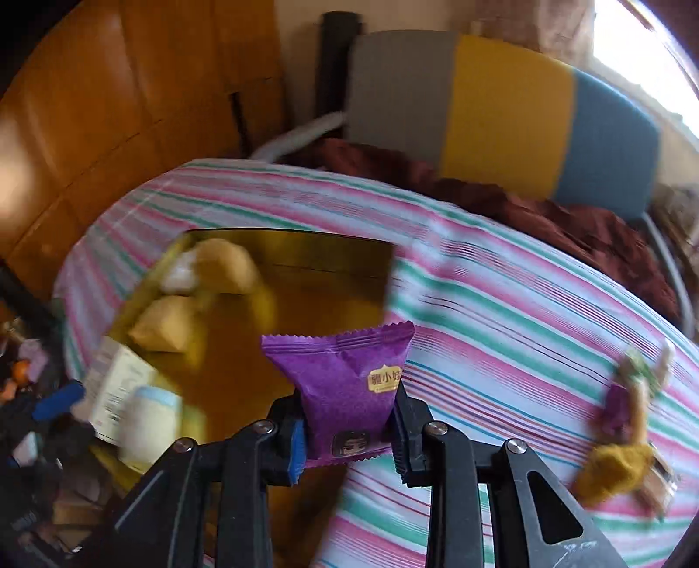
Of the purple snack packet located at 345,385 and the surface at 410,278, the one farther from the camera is the surface at 410,278.
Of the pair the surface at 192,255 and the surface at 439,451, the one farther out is the surface at 192,255.
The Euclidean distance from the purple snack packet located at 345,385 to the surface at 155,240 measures 48.0 centimetres.
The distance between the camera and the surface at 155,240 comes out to 38.5 centimetres.
